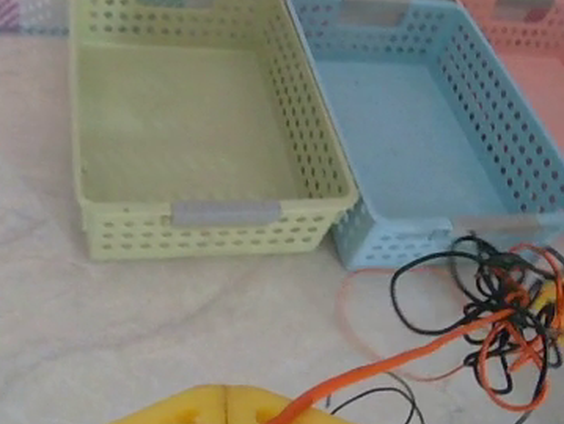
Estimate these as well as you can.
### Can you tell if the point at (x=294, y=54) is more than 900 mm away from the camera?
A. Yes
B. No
B

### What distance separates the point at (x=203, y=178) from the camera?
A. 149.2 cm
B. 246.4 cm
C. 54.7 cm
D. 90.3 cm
C

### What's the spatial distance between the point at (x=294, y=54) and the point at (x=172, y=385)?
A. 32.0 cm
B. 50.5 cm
A

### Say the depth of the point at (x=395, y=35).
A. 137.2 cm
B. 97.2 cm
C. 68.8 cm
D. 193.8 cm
C

